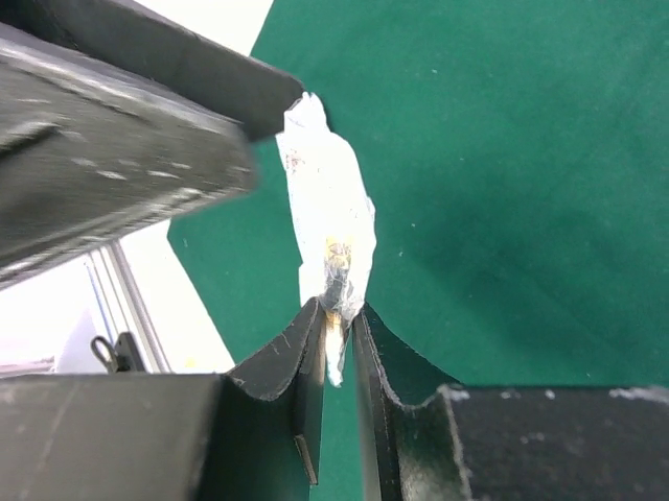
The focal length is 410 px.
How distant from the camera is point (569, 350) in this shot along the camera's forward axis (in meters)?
0.185

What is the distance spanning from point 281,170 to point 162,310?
0.783 ft

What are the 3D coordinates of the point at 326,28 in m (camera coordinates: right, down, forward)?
(-0.012, -0.173, 0.310)

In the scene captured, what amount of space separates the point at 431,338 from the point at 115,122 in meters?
0.197

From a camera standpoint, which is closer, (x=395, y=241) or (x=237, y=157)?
(x=237, y=157)

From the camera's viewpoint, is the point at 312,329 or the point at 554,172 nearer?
the point at 312,329

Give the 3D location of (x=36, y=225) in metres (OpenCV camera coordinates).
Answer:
(-0.063, -0.006, 0.083)

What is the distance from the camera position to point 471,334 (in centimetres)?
21.7

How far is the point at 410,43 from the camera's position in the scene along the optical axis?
257 mm

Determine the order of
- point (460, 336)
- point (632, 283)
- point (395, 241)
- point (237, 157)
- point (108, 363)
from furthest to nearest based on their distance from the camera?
point (108, 363) > point (395, 241) > point (460, 336) > point (632, 283) > point (237, 157)

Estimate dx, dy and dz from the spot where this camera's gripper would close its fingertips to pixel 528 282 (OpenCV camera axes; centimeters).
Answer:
(9.2, -0.6, 5.0)

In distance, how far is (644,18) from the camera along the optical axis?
0.175 metres

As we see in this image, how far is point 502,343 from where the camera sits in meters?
0.206

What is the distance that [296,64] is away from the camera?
33.0 centimetres

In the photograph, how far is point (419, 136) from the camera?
9.74 inches

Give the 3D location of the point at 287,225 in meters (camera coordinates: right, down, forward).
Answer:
(-0.043, -0.024, 0.323)

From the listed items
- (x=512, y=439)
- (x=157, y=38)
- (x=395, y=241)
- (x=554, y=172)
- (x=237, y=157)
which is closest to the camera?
(x=512, y=439)

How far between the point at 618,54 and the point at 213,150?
0.637ft

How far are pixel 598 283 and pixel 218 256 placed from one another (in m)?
0.310

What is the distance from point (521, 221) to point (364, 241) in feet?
0.361

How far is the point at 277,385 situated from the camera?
71mm

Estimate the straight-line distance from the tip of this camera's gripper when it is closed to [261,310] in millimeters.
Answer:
202

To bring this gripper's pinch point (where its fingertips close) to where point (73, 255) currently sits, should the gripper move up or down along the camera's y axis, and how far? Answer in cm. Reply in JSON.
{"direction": "up", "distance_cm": 1.8}

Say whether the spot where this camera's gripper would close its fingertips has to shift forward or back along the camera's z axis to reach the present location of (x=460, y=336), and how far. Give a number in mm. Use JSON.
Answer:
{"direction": "forward", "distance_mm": 72}

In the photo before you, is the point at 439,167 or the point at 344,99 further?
the point at 344,99

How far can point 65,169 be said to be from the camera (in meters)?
0.076

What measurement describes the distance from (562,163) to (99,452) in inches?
8.33
